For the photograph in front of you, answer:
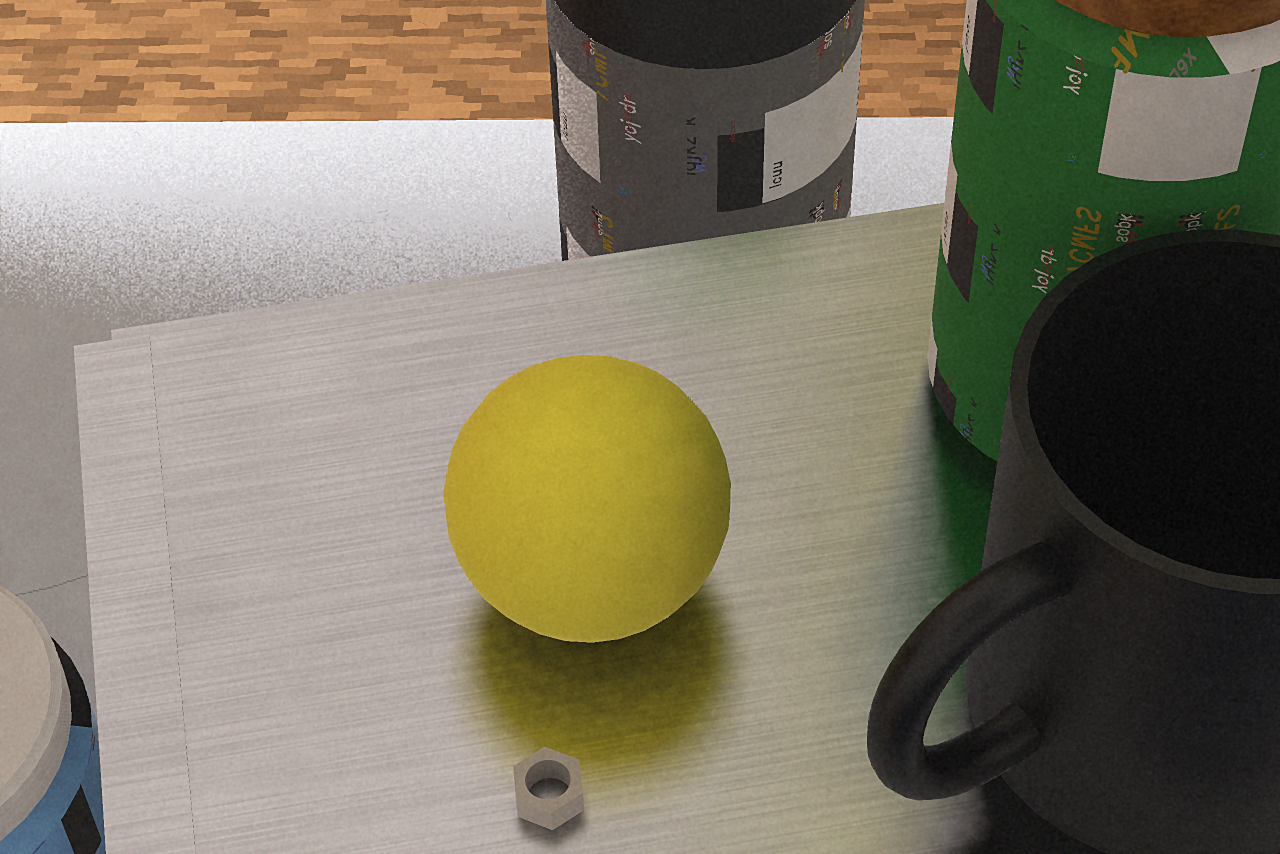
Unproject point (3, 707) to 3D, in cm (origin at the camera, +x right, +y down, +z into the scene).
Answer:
(-14.1, 6.2, 55.3)

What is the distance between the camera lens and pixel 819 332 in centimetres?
55.7

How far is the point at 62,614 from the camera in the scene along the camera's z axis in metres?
0.736

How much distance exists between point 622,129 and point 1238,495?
0.235 metres

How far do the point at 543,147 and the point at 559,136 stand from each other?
0.466ft

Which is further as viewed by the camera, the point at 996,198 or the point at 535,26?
the point at 535,26

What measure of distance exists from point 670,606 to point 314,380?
11.2 centimetres

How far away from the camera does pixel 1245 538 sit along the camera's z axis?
51.1 centimetres

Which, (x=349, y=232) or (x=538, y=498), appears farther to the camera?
(x=349, y=232)

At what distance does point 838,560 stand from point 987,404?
1.76 inches

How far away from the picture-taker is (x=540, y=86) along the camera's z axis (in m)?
1.838

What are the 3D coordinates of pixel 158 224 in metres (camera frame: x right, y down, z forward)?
(-0.161, -0.068, 0.834)

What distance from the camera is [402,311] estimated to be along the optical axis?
1.849ft

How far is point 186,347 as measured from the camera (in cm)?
55.8

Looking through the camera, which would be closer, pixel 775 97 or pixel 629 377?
pixel 629 377

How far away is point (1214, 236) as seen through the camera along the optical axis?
1.477 ft

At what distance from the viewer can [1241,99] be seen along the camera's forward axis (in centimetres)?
43.6
